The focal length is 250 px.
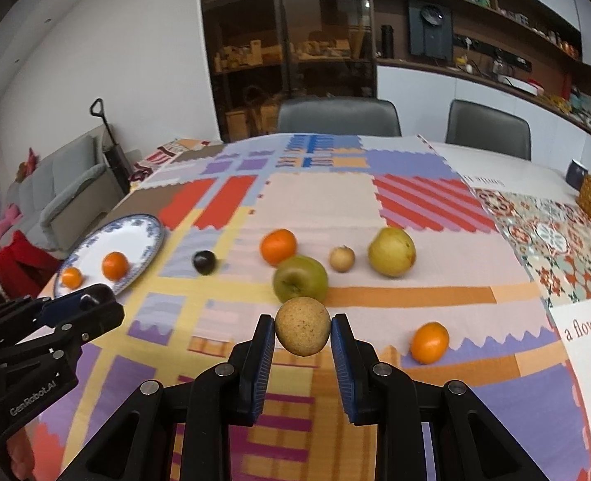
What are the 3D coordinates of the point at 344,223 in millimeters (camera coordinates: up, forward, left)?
(23, 331, -64)

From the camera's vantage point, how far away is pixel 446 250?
272 millimetres

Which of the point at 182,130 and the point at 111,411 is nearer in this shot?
the point at 111,411

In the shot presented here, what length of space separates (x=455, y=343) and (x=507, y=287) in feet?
0.38

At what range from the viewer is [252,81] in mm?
1198

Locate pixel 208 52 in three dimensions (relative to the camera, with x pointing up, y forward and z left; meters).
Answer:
(0.986, 1.002, 0.460)

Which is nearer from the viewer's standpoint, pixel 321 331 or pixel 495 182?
pixel 321 331

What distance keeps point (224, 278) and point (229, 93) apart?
132.9 cm

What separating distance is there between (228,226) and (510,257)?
392 mm

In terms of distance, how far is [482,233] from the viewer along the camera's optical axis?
288 millimetres

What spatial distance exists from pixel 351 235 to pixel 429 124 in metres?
1.05

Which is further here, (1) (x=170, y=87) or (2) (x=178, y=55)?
(1) (x=170, y=87)

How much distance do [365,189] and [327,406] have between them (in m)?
0.33

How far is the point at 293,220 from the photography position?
0.34 meters

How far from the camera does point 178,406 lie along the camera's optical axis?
0.06 m

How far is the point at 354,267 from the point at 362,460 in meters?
0.19

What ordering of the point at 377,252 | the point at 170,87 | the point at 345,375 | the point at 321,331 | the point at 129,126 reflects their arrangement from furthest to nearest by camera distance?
the point at 129,126, the point at 170,87, the point at 377,252, the point at 321,331, the point at 345,375

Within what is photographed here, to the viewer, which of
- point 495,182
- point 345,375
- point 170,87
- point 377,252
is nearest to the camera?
point 345,375

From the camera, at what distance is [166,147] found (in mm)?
1503

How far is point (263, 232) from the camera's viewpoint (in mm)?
330

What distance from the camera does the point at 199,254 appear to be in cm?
27.2

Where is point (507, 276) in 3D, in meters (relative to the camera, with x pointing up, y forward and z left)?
(-0.039, 0.225, -0.254)

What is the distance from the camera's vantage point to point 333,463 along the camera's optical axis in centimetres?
12.1
